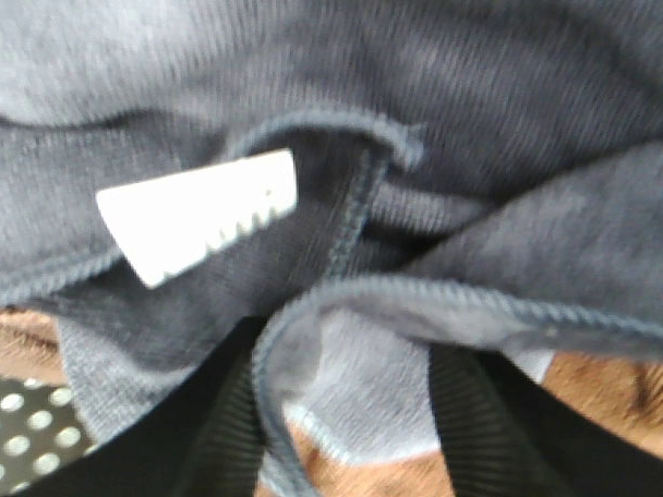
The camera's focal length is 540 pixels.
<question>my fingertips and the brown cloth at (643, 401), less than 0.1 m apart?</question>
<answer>yes</answer>
